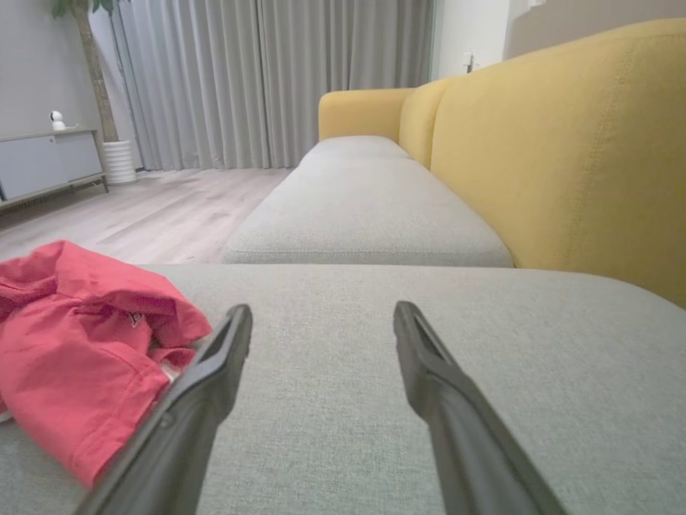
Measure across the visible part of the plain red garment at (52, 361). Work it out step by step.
Real size: about 13.7 cm
Endpoints: (25, 431), (96, 253)
Size in pixels = sqrt((96 - 25)^2 + (431 - 253)^2) = 192 px
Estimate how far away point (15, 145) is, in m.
2.034
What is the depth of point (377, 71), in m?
3.314
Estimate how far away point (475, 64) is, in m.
1.913
